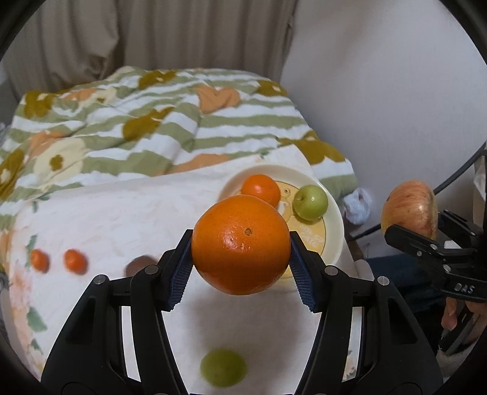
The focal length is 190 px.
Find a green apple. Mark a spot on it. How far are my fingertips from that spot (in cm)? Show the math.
Where the fingertips would meet: at (242, 234), depth ≈ 13.1 cm
Green apple: at (310, 202), depth ≈ 25.7 cm
Ahead = object depth − fingertip depth = 25.7 − 13.1 = 12.6 cm
Right of the fingertips ≈ 9.8 cm
Down from the fingertips ≈ -1.1 cm
Distance = √(ahead² + right² + down²) = √(12.6² + 9.8² + (-1.1)²) = 16.0 cm
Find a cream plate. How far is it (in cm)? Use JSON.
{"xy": [333, 231], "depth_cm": 26.5}
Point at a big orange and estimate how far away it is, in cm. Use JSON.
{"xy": [241, 245], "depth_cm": 8.3}
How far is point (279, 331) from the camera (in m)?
0.187
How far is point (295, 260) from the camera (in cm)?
9.3
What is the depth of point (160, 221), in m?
0.252
